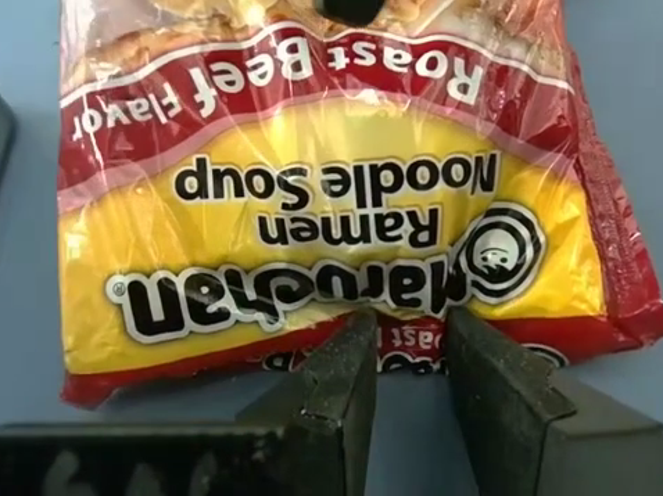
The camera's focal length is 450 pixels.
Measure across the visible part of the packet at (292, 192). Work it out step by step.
Actual size ≈ 12.2 cm
Edge pixels: (57, 202), (617, 179)
Apparent size = √((617 − 57)² + (202 − 179)²) = 560 px
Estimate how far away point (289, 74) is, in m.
0.09
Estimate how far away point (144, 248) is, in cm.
8.8
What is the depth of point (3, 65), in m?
0.17
